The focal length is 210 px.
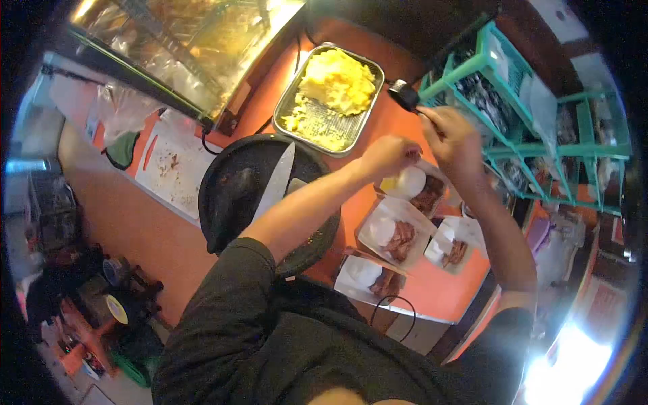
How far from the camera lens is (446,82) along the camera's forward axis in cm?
33.5

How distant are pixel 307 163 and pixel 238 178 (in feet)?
0.535

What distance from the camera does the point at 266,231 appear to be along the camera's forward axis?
0.977ft

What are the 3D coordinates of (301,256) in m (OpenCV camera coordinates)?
(-0.048, 0.116, 0.475)

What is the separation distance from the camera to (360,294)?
21.46 inches

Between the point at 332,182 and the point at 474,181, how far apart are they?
0.222 meters

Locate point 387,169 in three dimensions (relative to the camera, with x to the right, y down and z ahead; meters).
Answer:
(0.119, -0.069, 0.360)

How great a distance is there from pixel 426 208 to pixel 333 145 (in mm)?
307

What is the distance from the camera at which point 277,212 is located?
0.301 m

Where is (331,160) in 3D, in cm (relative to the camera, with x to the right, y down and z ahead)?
(2.3, -11.0, 48.1)

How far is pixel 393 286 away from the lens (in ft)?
1.697

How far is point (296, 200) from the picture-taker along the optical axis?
0.309m

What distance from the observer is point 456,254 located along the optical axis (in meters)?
0.548

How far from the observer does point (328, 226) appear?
0.490 m

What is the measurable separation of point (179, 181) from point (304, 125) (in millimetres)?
386

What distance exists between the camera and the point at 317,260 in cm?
49.1
